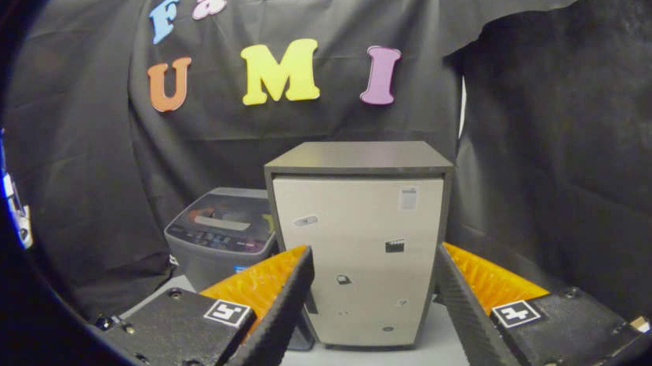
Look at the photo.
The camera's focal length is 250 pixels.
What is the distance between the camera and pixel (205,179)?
about 99 centimeters
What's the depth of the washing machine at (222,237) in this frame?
about 71 centimeters
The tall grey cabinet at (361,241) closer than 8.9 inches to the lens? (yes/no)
no
